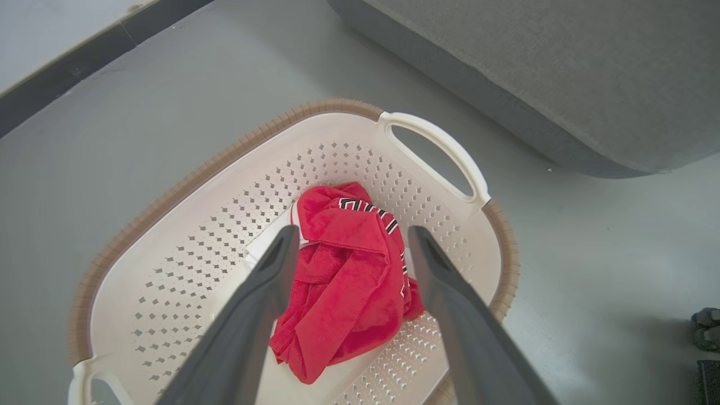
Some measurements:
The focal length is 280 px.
| closest to lens, the spot at 60,361 or the basket at pixel 185,180 | the basket at pixel 185,180 |
| the clothing at pixel 349,281 depth value | 10.8 inches |
| the spot at 486,89 z-depth | 13.4 inches |
| the spot at 322,23 camera range | 20.5 inches |
| the spot at 653,311 depth value | 14.7 inches |
